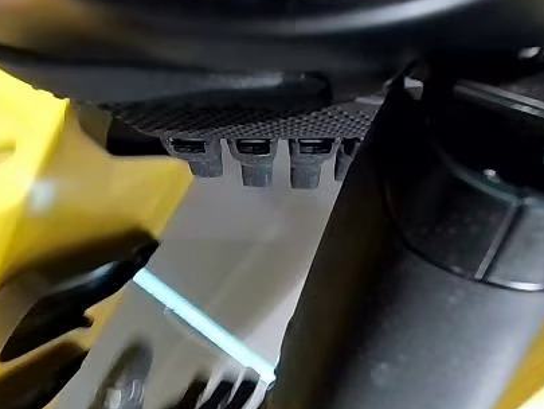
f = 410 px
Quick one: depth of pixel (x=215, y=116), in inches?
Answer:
3.4 inches
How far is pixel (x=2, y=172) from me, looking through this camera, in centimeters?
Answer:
32.6 centimeters
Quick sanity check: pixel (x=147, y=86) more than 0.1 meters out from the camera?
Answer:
no
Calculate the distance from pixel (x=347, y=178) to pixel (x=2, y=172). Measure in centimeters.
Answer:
34.1 centimeters
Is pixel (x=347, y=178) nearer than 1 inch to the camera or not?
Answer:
no
